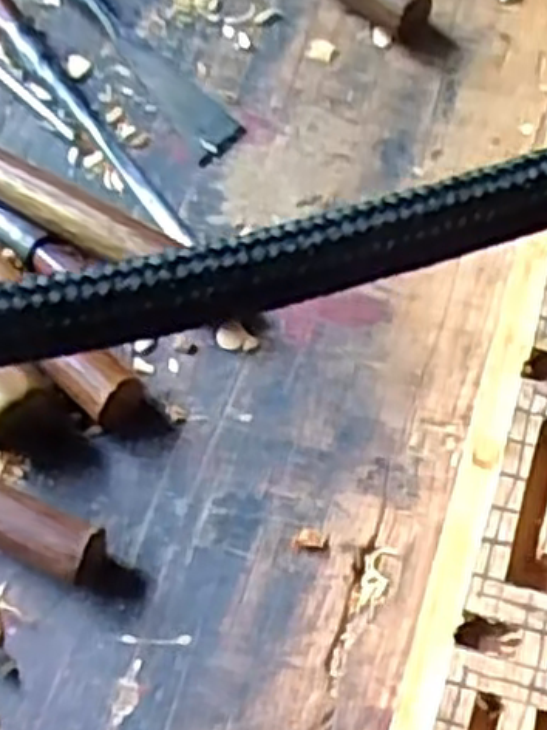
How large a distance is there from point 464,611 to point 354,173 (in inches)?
6.53

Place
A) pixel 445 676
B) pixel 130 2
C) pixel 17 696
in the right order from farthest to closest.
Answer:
pixel 130 2 > pixel 17 696 > pixel 445 676

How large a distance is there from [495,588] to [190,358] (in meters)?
0.128

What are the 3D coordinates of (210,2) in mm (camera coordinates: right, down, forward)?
(-22, -130, 410)

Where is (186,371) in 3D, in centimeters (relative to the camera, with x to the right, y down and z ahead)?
(-2.8, 0.3, 34.3)

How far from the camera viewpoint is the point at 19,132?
1.282 feet

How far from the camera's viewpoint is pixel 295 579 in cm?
30.7

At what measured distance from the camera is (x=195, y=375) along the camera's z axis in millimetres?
342

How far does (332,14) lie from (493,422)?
0.600ft

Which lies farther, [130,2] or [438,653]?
[130,2]

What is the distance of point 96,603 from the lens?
309 mm

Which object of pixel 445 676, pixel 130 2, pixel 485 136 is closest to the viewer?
pixel 445 676

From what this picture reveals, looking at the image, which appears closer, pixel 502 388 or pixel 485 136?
pixel 502 388

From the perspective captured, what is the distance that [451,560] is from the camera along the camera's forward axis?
0.281 metres

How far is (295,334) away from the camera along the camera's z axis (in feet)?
1.131

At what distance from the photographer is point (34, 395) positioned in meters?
0.316

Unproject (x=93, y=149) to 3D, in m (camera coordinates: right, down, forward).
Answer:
(-0.062, -0.073, 0.382)

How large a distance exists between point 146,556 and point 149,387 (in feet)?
0.186

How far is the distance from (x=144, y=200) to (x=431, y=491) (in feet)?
0.467

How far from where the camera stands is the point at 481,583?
0.272 meters

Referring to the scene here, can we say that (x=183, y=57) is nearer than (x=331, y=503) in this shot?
No

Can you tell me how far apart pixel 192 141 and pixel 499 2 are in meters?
0.123

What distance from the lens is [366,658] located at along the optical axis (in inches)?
11.62
